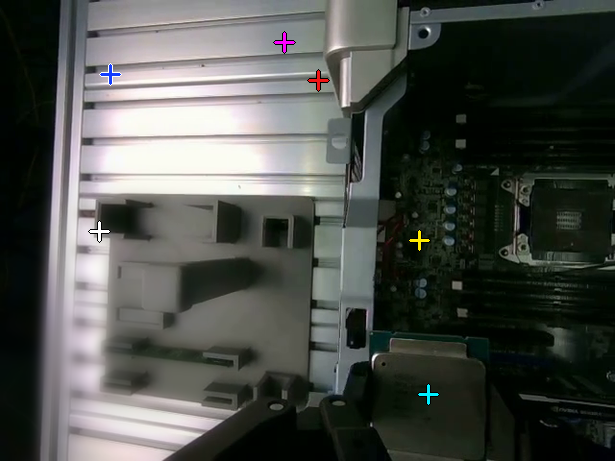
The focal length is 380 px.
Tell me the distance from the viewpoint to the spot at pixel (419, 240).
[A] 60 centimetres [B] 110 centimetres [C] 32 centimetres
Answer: C
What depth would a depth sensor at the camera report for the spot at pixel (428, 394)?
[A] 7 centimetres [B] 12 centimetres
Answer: B
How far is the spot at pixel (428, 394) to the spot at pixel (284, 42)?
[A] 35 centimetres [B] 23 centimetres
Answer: A
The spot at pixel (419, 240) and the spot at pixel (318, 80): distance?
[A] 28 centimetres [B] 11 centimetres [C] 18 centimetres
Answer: C
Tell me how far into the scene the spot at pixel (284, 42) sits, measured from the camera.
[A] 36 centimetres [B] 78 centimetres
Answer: A
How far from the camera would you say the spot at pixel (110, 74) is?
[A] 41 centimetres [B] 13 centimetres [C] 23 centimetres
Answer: A
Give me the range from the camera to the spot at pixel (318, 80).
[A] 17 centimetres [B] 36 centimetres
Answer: B
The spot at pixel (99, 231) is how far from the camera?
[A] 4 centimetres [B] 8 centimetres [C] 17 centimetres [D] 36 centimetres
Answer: D
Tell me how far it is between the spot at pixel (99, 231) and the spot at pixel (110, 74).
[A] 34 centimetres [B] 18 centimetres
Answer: B
